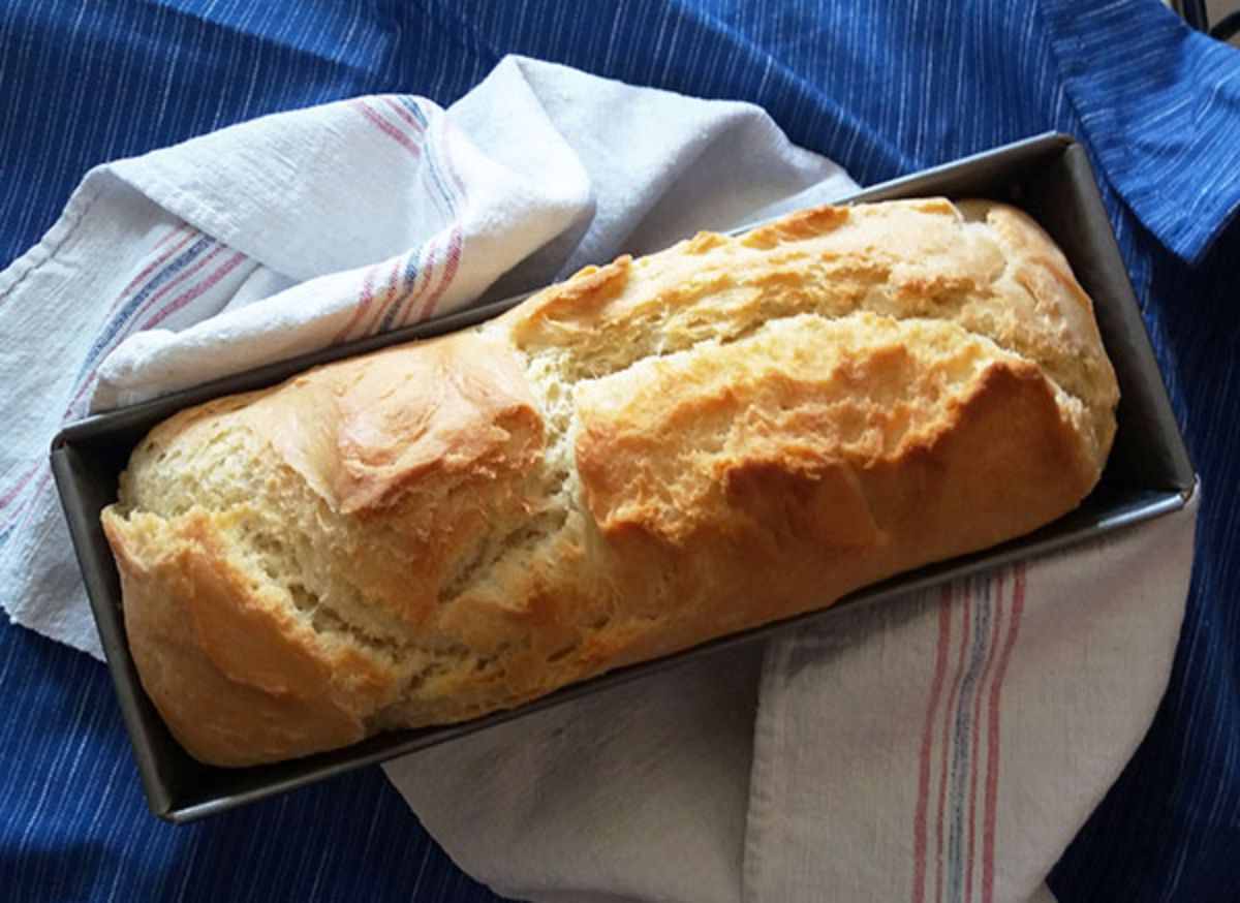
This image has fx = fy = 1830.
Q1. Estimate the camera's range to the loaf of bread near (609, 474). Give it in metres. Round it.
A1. ~0.47 m

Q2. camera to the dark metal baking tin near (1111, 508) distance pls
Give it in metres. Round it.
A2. ~0.51 m

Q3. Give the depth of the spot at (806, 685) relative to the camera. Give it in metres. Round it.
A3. ~0.52 m

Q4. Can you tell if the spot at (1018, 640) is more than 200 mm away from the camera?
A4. yes

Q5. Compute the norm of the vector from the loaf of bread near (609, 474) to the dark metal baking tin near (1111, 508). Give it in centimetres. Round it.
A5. ~14 cm

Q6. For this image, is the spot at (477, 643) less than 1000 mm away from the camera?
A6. yes

